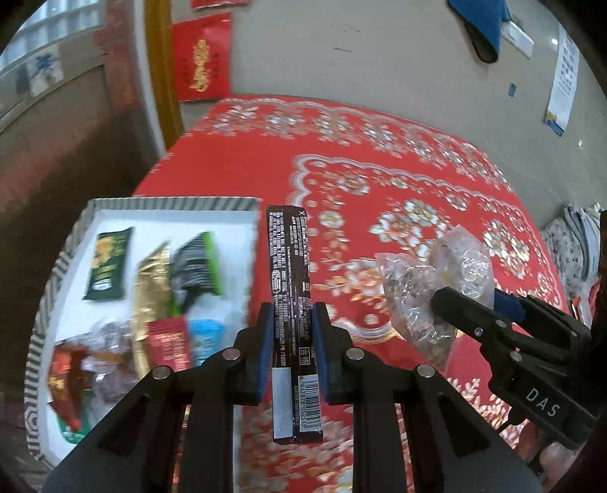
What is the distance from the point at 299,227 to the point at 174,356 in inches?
4.88

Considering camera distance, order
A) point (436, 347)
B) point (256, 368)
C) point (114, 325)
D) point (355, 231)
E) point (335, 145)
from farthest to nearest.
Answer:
point (335, 145)
point (355, 231)
point (114, 325)
point (436, 347)
point (256, 368)

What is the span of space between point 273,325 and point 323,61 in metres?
0.627

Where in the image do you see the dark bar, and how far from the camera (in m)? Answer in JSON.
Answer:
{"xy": [290, 272], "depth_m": 0.132}

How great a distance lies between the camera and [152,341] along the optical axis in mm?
139

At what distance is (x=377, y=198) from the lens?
11.88 inches

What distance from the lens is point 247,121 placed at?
0.416m

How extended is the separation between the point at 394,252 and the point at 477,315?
0.161m

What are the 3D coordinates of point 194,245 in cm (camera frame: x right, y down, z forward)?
(-8.5, -0.3, 19.2)

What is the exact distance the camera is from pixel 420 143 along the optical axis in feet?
1.472

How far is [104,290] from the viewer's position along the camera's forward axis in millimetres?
175

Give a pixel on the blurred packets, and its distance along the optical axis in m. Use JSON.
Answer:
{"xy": [151, 295], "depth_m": 0.163}

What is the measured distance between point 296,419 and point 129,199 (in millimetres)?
264

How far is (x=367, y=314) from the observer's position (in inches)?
8.02

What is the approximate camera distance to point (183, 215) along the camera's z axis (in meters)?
0.236

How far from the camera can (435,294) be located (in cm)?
12.0

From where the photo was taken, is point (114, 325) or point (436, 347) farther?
point (114, 325)

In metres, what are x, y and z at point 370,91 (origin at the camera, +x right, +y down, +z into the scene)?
(0.213, -0.427, 0.505)

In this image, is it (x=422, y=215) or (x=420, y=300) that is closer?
(x=420, y=300)

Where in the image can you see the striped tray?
[56, 272]
